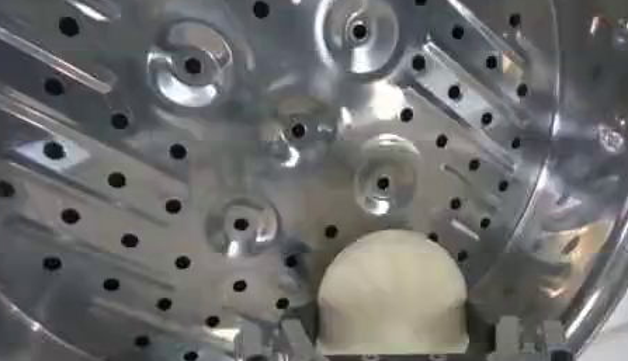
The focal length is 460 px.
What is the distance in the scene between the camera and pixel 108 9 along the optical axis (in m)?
0.183

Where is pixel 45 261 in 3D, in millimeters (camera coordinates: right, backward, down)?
(-112, -206, 35)

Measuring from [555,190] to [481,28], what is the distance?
92 mm

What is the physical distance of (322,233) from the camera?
22.7cm

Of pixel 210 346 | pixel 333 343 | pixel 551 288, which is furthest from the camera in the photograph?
pixel 210 346

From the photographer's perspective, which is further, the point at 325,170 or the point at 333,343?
the point at 325,170

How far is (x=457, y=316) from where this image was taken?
174mm

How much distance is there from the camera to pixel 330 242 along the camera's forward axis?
0.752ft

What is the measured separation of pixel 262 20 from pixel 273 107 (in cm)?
3.6

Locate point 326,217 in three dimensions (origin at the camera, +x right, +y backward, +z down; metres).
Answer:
(0.007, -0.225, 0.018)

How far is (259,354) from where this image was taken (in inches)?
5.16

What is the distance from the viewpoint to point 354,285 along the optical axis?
0.180 m

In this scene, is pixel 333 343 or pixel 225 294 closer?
pixel 333 343

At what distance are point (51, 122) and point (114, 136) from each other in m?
0.022

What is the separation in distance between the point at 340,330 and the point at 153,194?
99 mm

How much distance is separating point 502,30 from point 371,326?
0.154 meters

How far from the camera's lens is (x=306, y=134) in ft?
0.697

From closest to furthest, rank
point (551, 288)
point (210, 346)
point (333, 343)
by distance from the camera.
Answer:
point (333, 343)
point (551, 288)
point (210, 346)

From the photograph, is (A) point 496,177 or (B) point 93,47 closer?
(B) point 93,47

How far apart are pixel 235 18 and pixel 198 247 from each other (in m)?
0.101

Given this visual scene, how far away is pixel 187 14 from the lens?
0.188m

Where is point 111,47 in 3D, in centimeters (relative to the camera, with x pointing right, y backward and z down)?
(-7.6, -18.6, -5.0)

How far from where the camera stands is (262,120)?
8.13 inches
